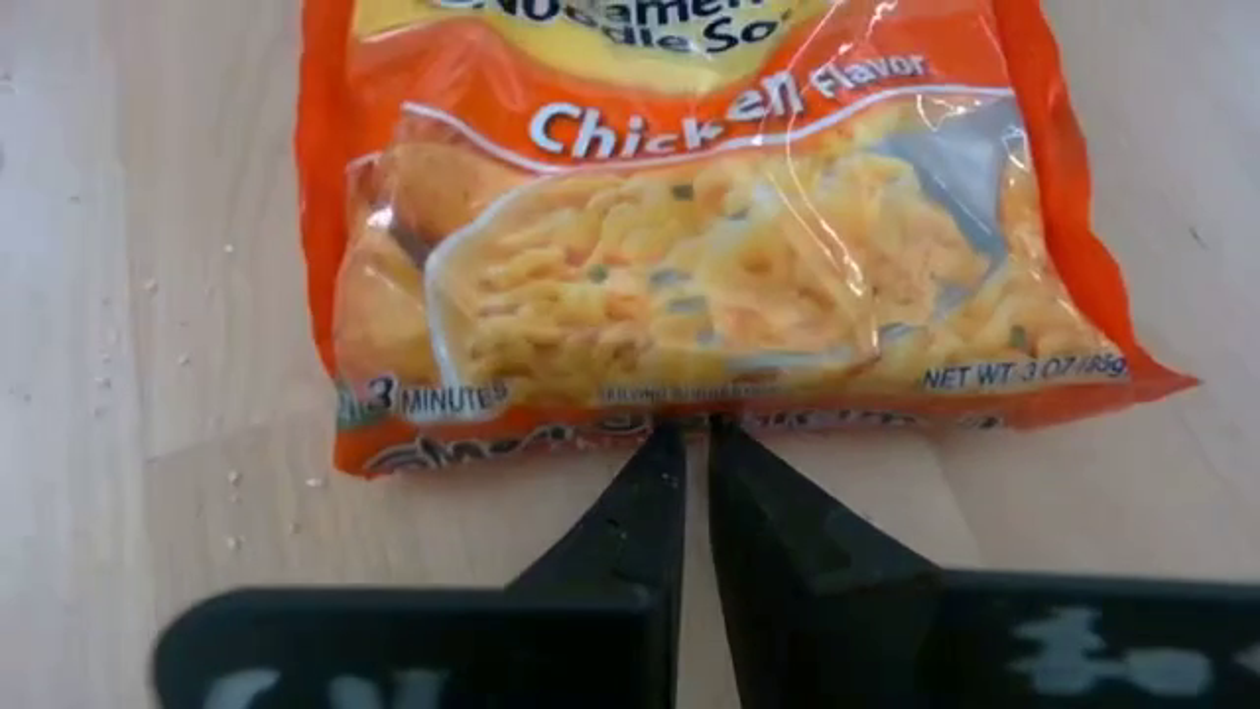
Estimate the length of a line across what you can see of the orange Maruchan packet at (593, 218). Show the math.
Real span ~ 13.0 cm
Endpoints: (303, 240), (1090, 183)
Span in pixels = sqrt((1090 - 303)**2 + (240 - 183)**2) = 789 px
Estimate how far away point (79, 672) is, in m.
0.10
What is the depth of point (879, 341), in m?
0.10
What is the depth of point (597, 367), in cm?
9.4
